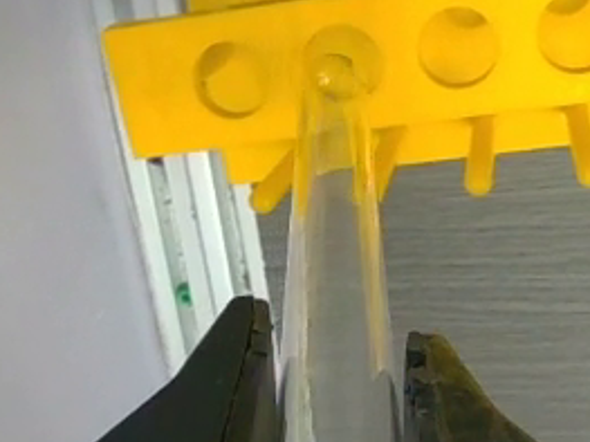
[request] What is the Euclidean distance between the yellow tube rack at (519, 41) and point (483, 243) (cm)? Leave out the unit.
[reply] 13.4
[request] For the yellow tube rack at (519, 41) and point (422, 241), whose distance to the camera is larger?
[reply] point (422, 241)
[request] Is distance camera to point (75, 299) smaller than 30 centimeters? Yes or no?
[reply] No.
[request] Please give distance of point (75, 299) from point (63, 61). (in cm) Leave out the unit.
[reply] 9.6
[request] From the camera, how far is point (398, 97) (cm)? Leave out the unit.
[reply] 26.3
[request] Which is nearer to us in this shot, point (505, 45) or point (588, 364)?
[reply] point (505, 45)
